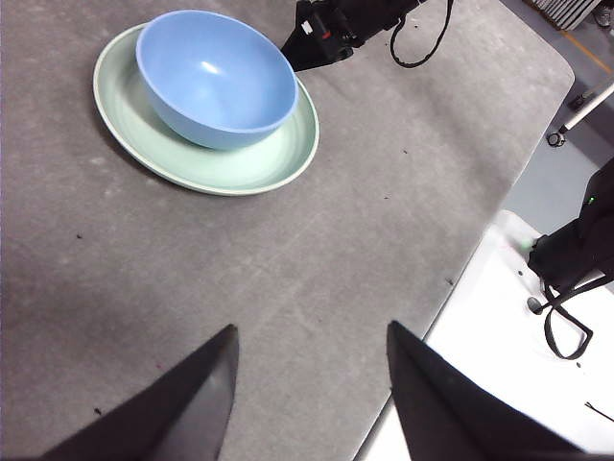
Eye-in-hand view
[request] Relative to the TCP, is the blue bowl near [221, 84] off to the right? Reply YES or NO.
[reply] NO
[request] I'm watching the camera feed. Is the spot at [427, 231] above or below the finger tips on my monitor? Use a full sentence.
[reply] The spot at [427, 231] appears above the finger tips in the shot.
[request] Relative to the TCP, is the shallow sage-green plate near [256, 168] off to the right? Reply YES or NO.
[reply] NO
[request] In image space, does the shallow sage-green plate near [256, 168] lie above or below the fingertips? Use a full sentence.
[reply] The shallow sage-green plate near [256, 168] appears above the fingertips in the picture.
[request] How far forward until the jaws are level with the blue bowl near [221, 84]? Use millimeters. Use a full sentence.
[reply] The forward distance from the fingertips along the gripper's pointing direction to the blue bowl near [221, 84] is 349 mm.
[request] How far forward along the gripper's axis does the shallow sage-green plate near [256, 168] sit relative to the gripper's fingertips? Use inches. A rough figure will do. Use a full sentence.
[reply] The axial distance from the jaws to the shallow sage-green plate near [256, 168] is 12 in.
